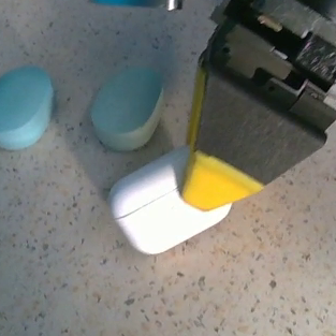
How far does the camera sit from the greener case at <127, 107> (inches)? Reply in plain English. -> The camera sees the greener case at <127, 107> at a depth of 10 in.
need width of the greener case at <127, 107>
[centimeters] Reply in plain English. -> The greener case at <127, 107> is roughly 4 cm across.
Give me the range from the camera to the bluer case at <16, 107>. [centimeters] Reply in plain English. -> The depth of the bluer case at <16, 107> is 27 cm.
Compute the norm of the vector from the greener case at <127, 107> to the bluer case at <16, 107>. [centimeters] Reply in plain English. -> A string stretched from the greener case at <127, 107> to the bluer case at <16, 107> would measure 7 cm.
